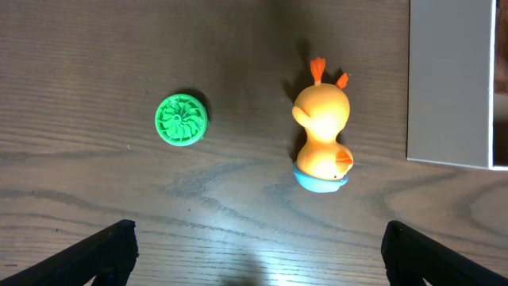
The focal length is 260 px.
Prompt: Along the approach direction, how far must the gripper still advance to reach the toy at pixel column 323, row 164?
Options: 26.5 centimeters | 13.0 centimeters
Response: 13.0 centimeters

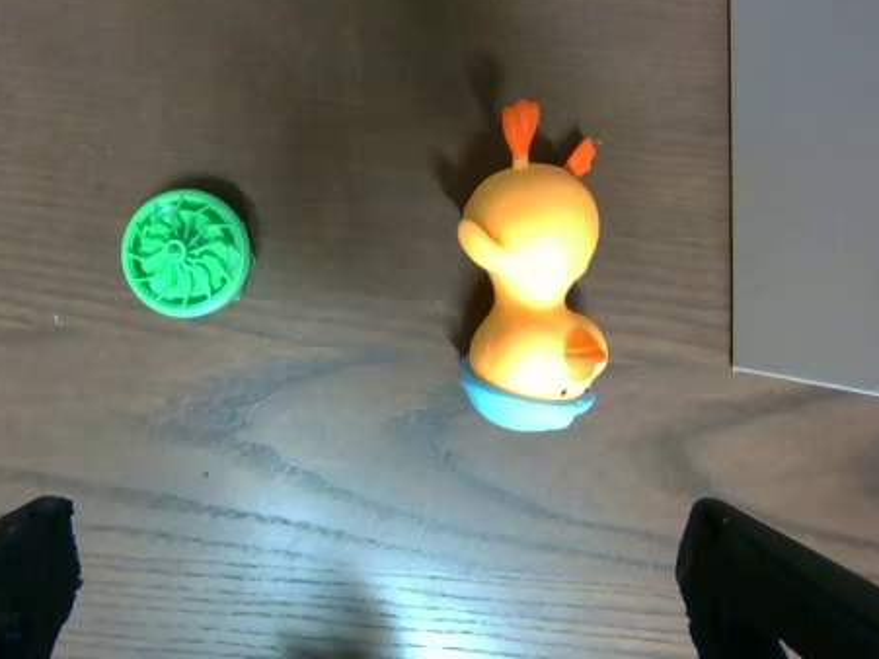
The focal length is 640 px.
Prompt: Along the approach direction, how far must the gripper still advance to reach the toy at pixel column 535, row 359?
Options: 13.0 centimeters | 22.8 centimeters
Response: 13.0 centimeters

